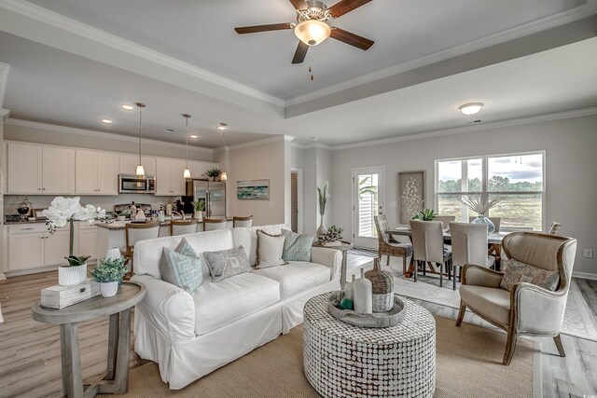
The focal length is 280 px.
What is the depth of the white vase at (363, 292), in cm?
195.6
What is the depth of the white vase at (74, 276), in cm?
169.5
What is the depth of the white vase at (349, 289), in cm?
211.1
